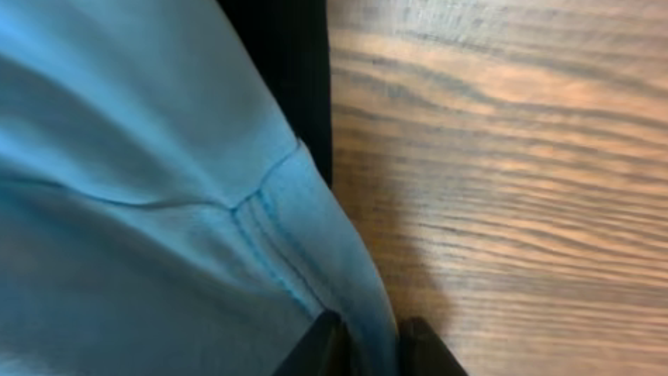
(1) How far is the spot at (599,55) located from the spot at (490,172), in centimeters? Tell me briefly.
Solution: The 3D distance between the spot at (599,55) and the spot at (490,172) comes to 4.5 centimeters.
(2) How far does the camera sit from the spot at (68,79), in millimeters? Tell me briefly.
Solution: The camera is separated from the spot at (68,79) by 124 millimeters.
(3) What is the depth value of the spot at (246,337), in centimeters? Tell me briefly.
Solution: Relative to the camera, the spot at (246,337) sits at a depth of 15.2 centimeters.
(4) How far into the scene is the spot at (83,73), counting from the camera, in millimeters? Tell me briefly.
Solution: From the viewpoint of this photo, the spot at (83,73) is 123 millimeters away.
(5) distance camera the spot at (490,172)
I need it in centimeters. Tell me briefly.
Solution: The camera sees the spot at (490,172) at a depth of 13.6 centimeters.
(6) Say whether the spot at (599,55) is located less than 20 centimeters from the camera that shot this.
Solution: yes
